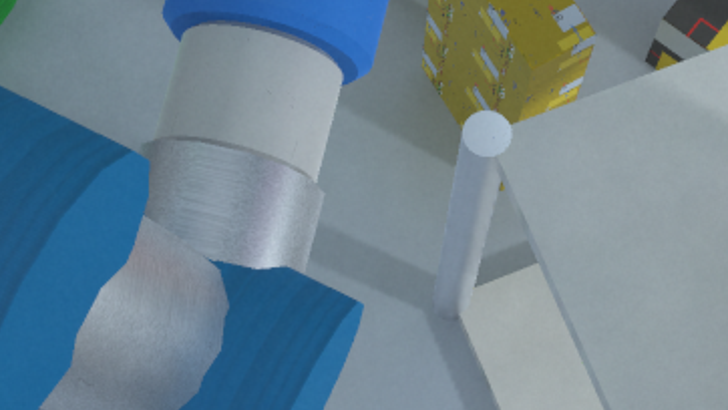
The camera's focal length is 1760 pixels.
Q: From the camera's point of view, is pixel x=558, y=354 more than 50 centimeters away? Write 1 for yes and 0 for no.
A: 1
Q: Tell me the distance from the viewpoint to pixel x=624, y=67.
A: 105.5 centimeters
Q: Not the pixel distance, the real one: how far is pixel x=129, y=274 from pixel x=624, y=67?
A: 56.0 centimeters
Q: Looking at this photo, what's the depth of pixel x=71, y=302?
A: 51.7 centimeters
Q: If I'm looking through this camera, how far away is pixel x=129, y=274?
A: 55.5 centimeters
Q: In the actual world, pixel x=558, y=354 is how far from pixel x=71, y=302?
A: 50.9 centimeters
